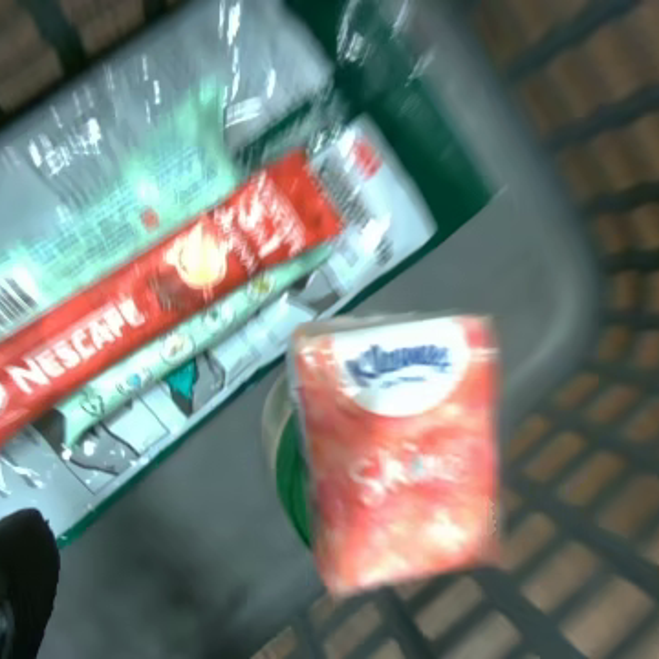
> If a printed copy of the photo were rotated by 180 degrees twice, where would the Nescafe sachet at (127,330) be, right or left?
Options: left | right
left
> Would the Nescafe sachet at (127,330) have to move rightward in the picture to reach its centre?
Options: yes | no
yes
